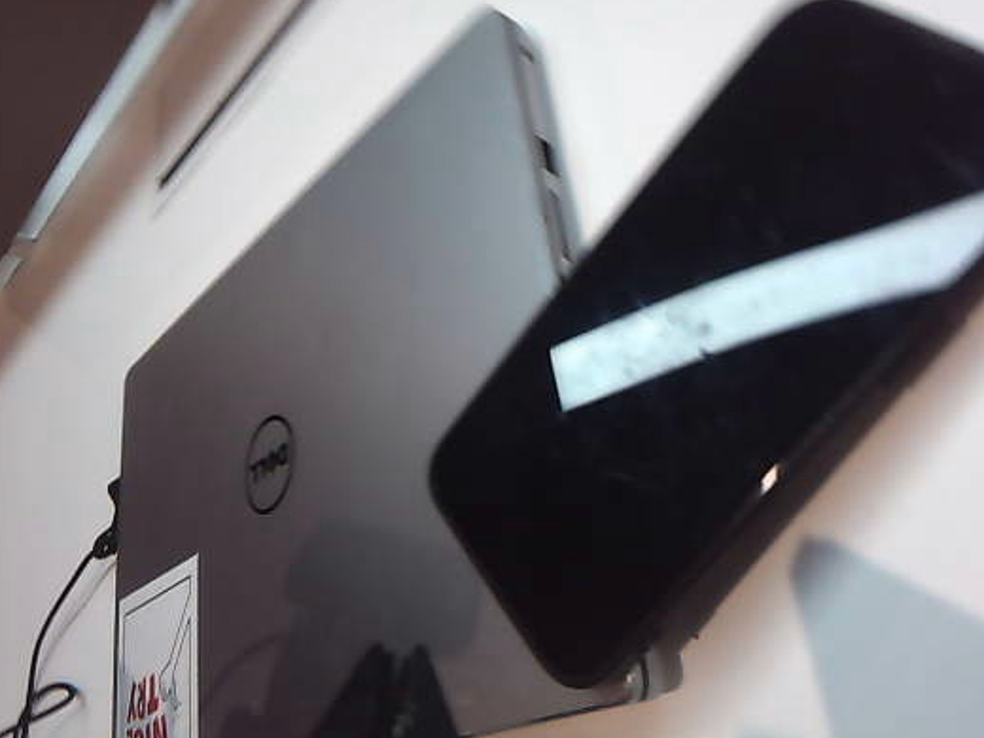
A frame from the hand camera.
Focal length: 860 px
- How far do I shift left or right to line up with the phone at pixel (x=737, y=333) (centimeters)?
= right 6.4
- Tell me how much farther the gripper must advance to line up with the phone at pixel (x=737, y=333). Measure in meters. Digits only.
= 0.107
